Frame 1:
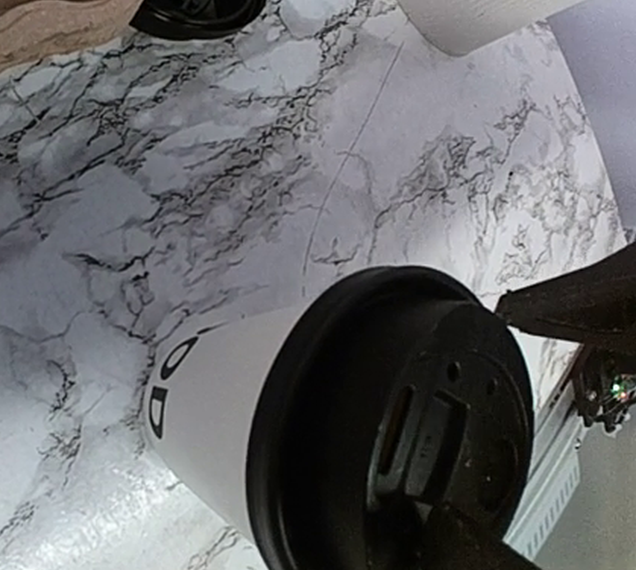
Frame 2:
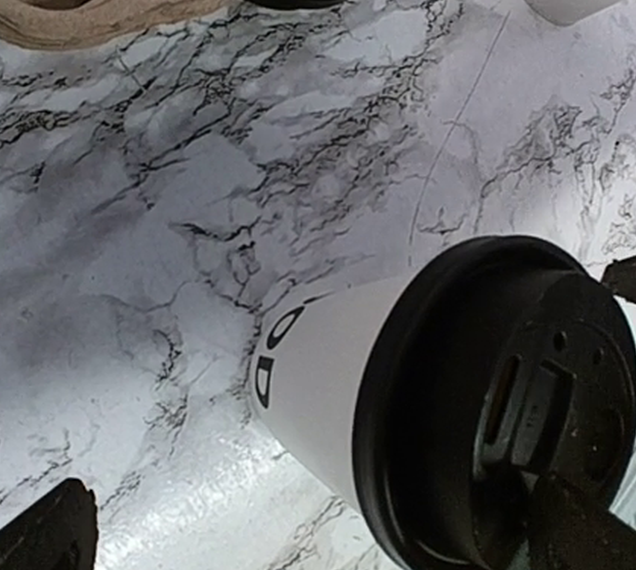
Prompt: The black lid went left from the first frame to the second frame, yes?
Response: No

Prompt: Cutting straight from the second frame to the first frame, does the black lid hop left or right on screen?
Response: Left

